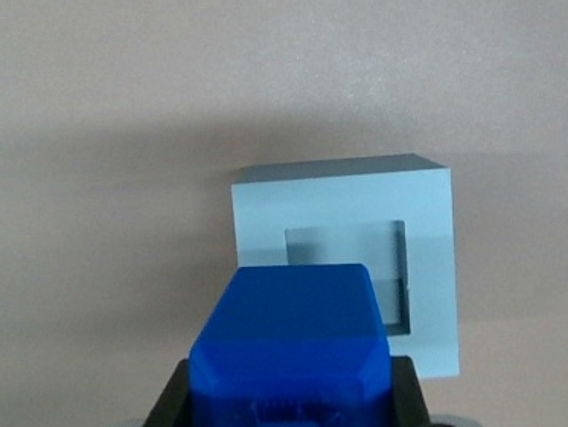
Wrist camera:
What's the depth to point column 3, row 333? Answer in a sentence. Point column 3, row 333 lies at roughly 34.0 centimetres from the camera.
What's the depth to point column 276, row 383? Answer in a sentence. Point column 276, row 383 lies at roughly 13.9 centimetres from the camera.
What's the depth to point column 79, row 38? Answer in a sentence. Point column 79, row 38 lies at roughly 31.2 centimetres from the camera.
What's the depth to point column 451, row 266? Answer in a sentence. Point column 451, row 266 lies at roughly 24.4 centimetres from the camera.
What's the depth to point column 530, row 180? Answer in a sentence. Point column 530, row 180 lies at roughly 31.6 centimetres from the camera.
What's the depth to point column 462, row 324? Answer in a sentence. Point column 462, row 324 lies at roughly 33.1 centimetres from the camera.
